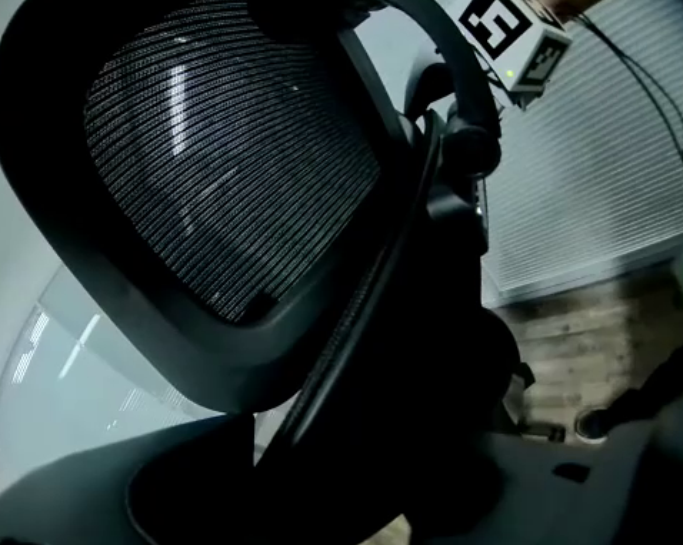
Query: Checking: how far is the spot at <116, 344> from my camera right now?
Result: 91.8 cm.
Query: What depth would a depth sensor at the camera report for the spot at <497, 210>?
Result: 73.3 cm.
Query: What's farther from the viewpoint: the spot at <496, 187> or the spot at <130, 388>?
Result: The spot at <130, 388>.
Query: Where along the depth axis is the spot at <506, 243>, counting from the camera?
Result: 79.8 cm.
Query: How far from the spot at <130, 388> is the spot at <506, 243>?
Result: 220.1 cm.
Query: what is distance between the spot at <497, 210> and the spot at <116, 344>
Result: 216.4 cm.
